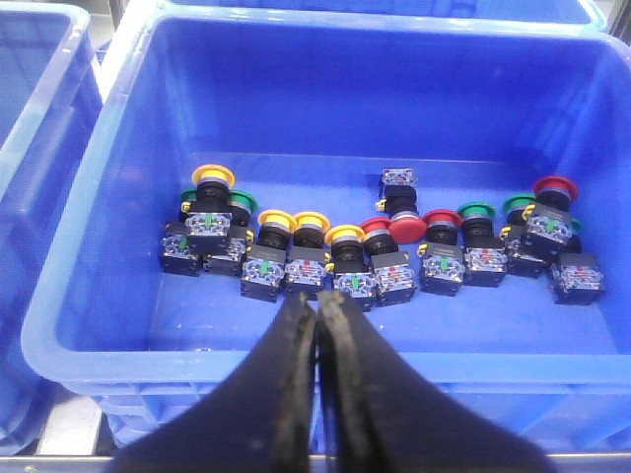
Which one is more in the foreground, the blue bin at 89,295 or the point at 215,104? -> the blue bin at 89,295
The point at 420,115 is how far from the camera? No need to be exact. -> 503 mm
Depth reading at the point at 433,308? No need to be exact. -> 437 mm
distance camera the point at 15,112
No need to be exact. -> 481 mm
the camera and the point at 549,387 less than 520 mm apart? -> yep
